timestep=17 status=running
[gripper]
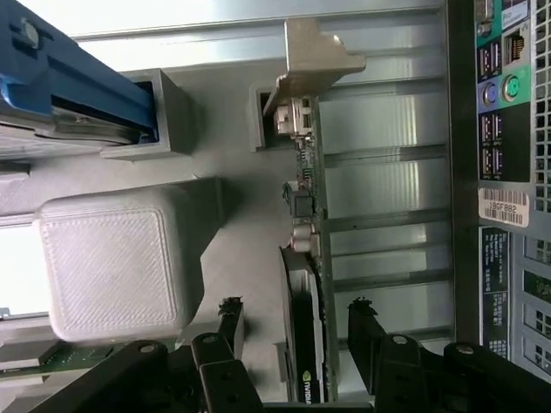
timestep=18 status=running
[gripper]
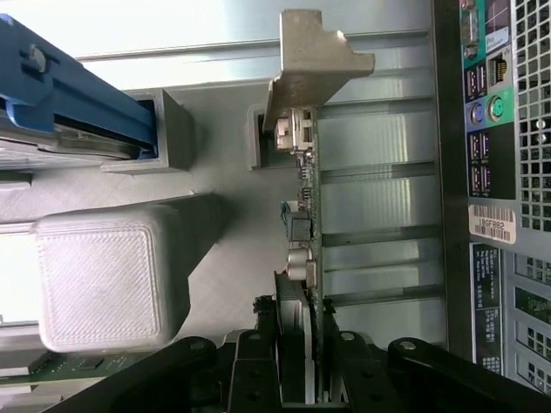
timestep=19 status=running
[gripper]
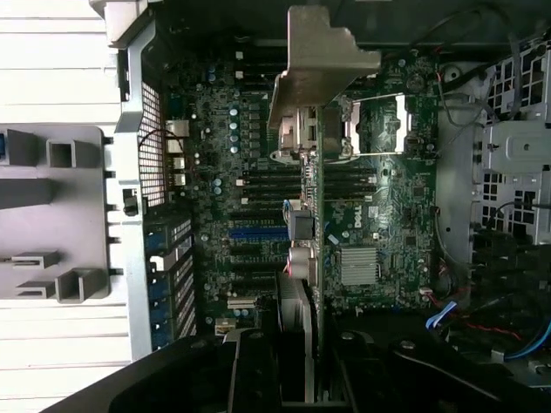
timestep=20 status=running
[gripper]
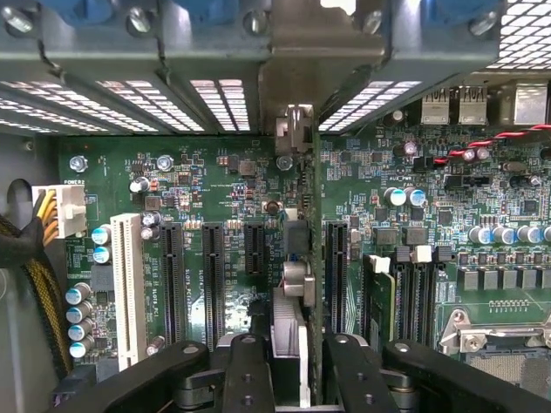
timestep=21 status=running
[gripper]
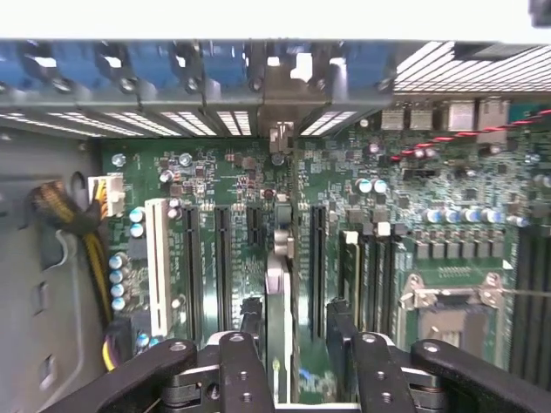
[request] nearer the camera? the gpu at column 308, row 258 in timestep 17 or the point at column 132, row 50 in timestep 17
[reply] the gpu at column 308, row 258 in timestep 17
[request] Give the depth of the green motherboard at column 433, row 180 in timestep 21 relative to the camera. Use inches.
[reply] 8.9 inches
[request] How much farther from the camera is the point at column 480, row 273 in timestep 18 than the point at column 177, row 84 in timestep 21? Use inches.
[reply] 3.8 inches
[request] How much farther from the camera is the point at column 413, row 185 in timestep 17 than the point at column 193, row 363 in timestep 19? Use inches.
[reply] 4.7 inches
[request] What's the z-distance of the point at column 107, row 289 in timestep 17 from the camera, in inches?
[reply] 2.5 inches
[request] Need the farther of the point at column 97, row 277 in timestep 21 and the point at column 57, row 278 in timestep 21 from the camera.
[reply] the point at column 97, row 277 in timestep 21
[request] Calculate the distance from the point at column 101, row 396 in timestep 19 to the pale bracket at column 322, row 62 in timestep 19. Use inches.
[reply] 3.8 inches
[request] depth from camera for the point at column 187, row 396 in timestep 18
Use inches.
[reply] 3.7 inches
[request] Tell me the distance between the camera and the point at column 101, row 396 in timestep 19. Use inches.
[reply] 2.9 inches
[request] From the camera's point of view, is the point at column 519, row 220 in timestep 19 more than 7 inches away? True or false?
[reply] true
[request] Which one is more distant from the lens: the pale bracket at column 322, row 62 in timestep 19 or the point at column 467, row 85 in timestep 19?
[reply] the point at column 467, row 85 in timestep 19
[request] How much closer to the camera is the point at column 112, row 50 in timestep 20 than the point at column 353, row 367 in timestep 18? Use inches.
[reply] 1.1 inches
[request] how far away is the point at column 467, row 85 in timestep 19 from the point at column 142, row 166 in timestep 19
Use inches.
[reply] 15.0 inches
